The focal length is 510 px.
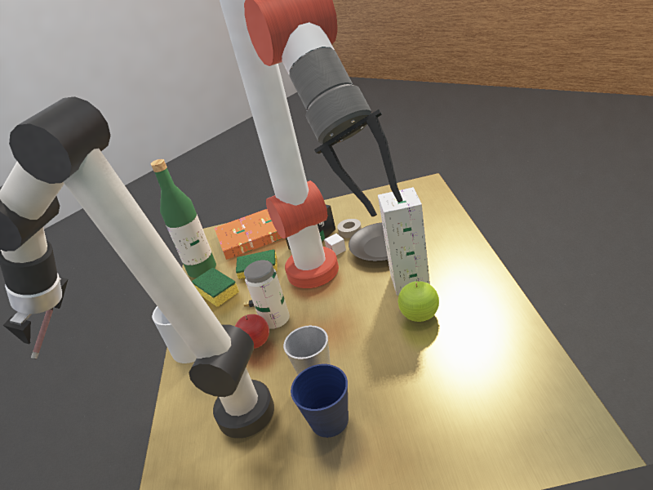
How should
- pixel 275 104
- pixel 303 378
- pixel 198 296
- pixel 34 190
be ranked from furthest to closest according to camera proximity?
pixel 275 104, pixel 303 378, pixel 198 296, pixel 34 190

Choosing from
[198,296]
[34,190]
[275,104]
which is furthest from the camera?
[275,104]

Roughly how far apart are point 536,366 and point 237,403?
50.3 centimetres

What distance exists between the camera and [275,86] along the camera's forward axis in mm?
930

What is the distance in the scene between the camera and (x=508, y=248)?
2.315 metres

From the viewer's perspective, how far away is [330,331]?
102.9cm

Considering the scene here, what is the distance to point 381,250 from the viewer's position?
1.215 meters

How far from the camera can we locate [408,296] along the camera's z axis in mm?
969

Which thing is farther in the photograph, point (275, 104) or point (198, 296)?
point (275, 104)

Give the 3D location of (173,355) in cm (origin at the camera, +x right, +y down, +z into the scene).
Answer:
(-30.9, 22.3, 103.7)

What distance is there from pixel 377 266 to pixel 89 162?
0.696 metres

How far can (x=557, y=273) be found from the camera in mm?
2123

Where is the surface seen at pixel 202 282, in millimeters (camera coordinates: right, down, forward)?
(-288, 88, 1196)

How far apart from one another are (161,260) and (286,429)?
1.191ft

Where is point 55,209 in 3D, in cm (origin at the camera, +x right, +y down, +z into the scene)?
(-39.8, -5.2, 75.4)

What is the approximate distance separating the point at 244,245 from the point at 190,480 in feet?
2.054

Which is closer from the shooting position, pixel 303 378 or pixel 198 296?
pixel 198 296

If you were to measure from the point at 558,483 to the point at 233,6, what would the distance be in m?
0.869

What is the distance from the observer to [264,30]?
2.269ft

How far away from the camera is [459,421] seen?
31.81 inches

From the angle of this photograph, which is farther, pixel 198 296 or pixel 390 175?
pixel 198 296

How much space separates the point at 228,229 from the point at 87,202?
0.743 metres

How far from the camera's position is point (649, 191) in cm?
246.0
